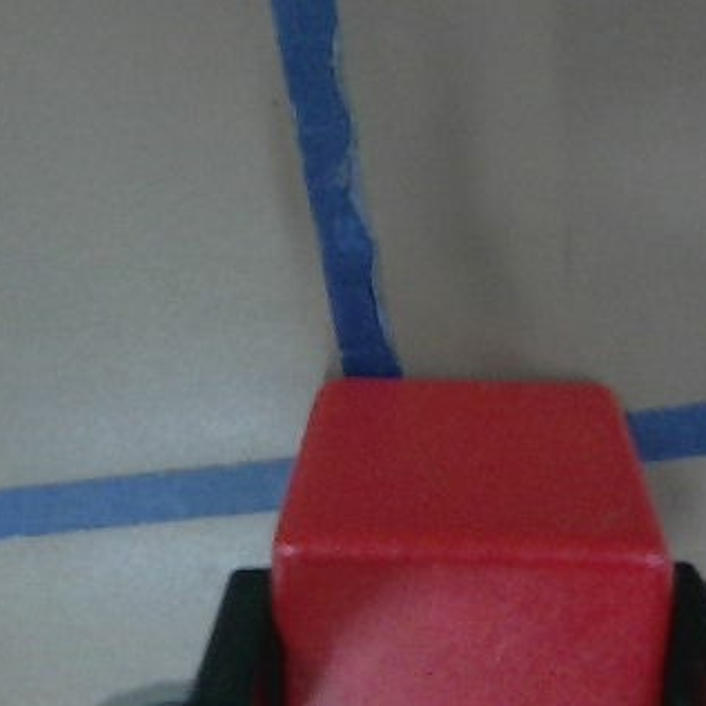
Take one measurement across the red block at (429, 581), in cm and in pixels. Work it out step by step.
Actual size ≈ 4.8 cm
Opposite edges: (275, 581), (669, 581)
Size in pixels = 669 - 275 = 394 px
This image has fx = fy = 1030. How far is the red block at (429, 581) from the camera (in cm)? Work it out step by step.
Distance = focal length * actual size / size in pixels = 1030 * 4.8 / 394 = 12.5 cm
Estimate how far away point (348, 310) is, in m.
0.172
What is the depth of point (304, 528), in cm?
12.8
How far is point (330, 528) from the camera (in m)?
0.128
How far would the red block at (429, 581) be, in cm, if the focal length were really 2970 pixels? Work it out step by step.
Distance = focal length * actual size / size in pixels = 2970 * 4.8 / 394 = 36.2 cm
